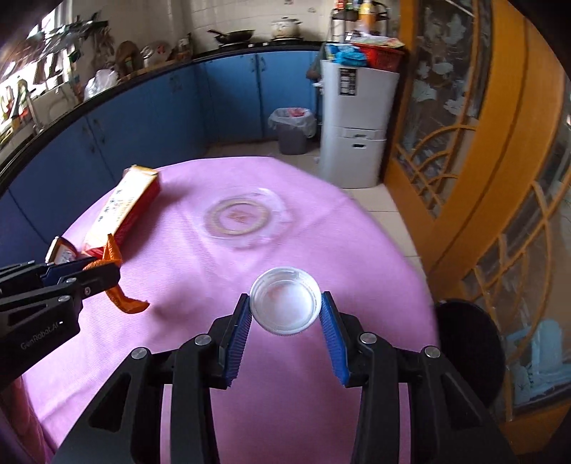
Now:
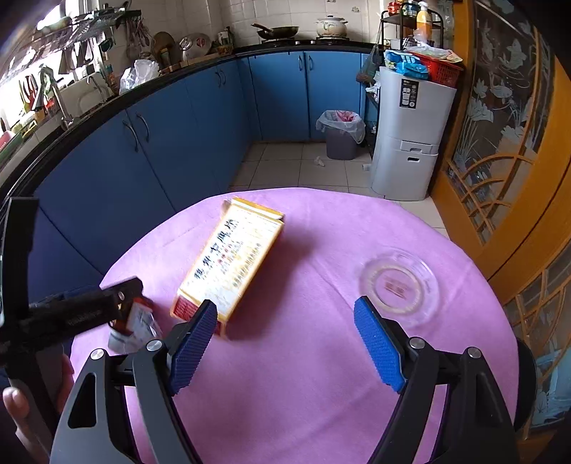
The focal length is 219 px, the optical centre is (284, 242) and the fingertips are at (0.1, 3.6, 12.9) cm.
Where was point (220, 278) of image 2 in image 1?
[110, 218]
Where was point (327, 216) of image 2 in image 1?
[205, 175]
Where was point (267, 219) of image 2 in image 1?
[146, 175]
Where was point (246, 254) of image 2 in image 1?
[128, 200]
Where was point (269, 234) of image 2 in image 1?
[144, 185]
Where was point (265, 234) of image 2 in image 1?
[142, 185]
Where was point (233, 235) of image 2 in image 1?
[124, 190]
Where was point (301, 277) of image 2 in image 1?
[165, 216]
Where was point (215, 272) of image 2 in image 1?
[109, 215]
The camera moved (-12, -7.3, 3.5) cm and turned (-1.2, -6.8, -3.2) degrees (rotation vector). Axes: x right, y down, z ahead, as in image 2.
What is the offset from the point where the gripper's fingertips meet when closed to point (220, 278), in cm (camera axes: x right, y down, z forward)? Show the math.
In image 1: (110, 218)
Lens distortion: too large to triangulate
Estimated depth ≈ 17.8 cm
Right of the camera ≈ -5.5 cm
Down from the camera ≈ 3.1 cm
Offset = (right, down, depth) − fingertips = (-5.5, 3.1, 17.8) − (0.1, 3.6, 12.9) = (-5.6, -0.5, 4.9) cm
Would closing now pinch that exact spot? no
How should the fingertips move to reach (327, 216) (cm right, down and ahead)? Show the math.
In image 1: (205, 175)
Lens distortion: too large to triangulate
Estimated depth ≈ 24.7 cm
Right of the camera = (x − centre x) × depth ÷ focal length = (327 − 284) × 24.7 ÷ 219 = 4.8 cm
Down from the camera = (y − centre y) × depth ÷ focal length = (216 − 242) × 24.7 ÷ 219 = -2.9 cm
Offset = (right, down, depth) − fingertips = (4.8, -2.9, 24.7) − (0.1, 3.6, 12.9) = (4.7, -6.5, 11.8) cm
Would closing now pinch that exact spot? no
